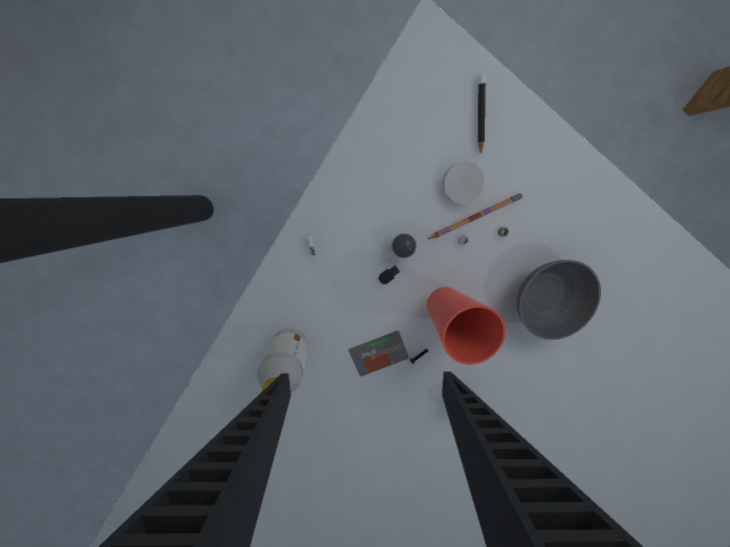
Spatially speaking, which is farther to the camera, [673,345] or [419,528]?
[419,528]

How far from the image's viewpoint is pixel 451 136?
1.339 ft

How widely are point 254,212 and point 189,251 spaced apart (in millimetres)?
281

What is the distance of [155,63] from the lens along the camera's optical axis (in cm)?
94.8

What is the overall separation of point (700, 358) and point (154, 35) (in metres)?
1.58

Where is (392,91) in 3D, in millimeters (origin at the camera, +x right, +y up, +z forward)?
(36, 234, 389)

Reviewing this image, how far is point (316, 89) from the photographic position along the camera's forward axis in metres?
1.00

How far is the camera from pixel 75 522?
4.506ft

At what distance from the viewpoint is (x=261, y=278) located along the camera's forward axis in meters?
0.44

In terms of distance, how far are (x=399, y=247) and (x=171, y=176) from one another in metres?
0.99

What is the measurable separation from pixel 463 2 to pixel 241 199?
3.208ft

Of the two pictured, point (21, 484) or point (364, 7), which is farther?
point (21, 484)

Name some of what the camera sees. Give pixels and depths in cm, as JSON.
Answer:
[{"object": "USB stick", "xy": [388, 275], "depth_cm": 44.4}, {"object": "bottle", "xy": [284, 358], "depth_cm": 38.1}, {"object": "cup", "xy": [468, 327], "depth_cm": 43.4}, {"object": "cap", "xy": [463, 182], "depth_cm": 41.3}, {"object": "pencil", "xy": [476, 215], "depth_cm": 43.1}, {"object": "ball", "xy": [404, 245], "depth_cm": 40.7}]

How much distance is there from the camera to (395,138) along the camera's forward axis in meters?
0.40

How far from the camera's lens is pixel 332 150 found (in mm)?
401

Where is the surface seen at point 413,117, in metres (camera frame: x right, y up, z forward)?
(0.064, 0.205, 0.399)

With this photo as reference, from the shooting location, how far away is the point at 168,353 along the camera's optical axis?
1.20 m

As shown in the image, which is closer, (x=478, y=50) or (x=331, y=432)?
(x=478, y=50)
